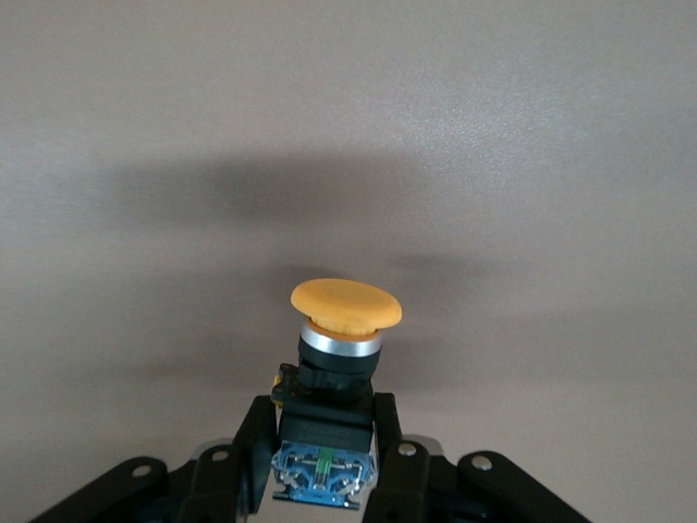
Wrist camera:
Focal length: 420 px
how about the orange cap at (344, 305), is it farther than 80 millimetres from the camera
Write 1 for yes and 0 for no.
1
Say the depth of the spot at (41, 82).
180 millimetres, roughly.
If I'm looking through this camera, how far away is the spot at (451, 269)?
Approximately 190 millimetres.
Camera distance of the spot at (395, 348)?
The camera is 201 millimetres from the spot at (395, 348).
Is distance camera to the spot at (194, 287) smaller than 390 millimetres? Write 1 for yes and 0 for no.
1
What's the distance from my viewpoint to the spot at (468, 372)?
202 millimetres or so.
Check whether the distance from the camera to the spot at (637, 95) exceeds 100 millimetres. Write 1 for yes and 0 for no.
1
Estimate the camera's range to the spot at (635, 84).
It's roughly 169 millimetres from the lens.
